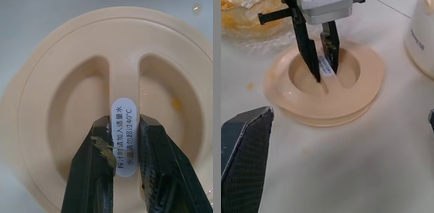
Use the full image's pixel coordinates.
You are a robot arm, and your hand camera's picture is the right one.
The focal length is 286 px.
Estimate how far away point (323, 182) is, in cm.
26.0
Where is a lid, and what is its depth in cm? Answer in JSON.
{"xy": [324, 88], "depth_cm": 31.0}
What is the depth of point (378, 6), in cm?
44.6
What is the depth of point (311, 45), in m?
0.298
